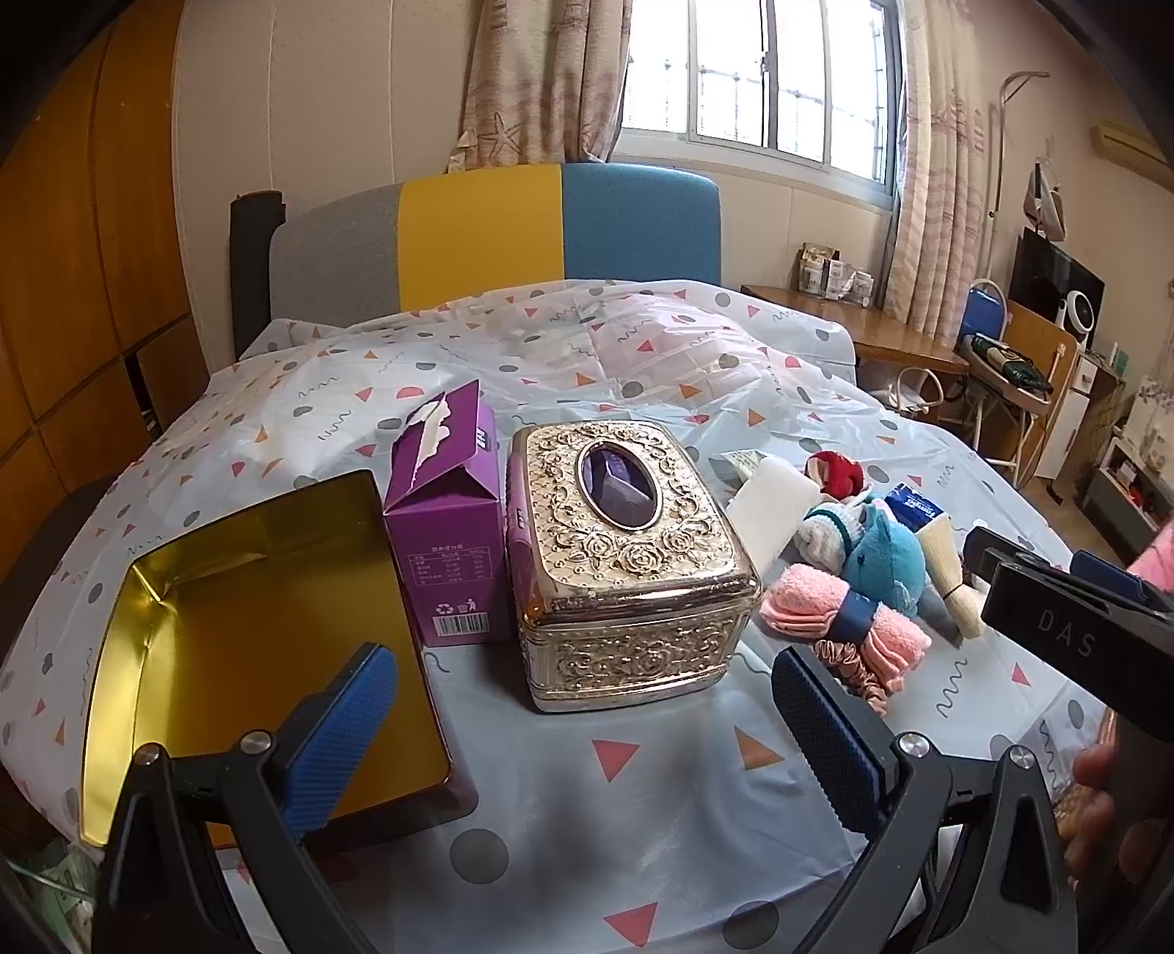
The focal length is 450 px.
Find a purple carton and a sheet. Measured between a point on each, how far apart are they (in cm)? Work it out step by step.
Purple carton: at (448, 529), depth ≈ 22.6 cm
Sheet: at (646, 823), depth ≈ 19.9 cm
Gap across the image ≈ 18.9 cm
Depth gap = 22.6 - 19.9 = 2.7 cm
Straight-line distance = √(gap across the image² + depth gap²) = √(18.9² + 2.7²) = 19.1 cm
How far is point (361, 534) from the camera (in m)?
0.37
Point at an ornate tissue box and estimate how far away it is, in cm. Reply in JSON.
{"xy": [632, 566], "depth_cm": 21.0}
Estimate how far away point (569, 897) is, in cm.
16.5
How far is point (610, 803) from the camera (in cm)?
20.9
